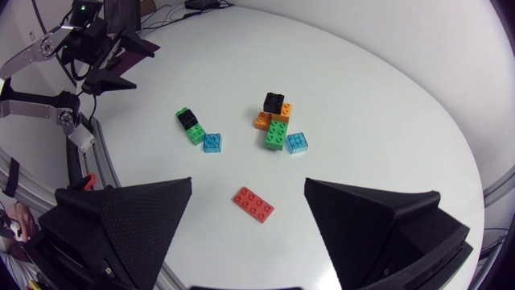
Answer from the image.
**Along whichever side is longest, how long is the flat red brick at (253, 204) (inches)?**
Around 2.5 inches

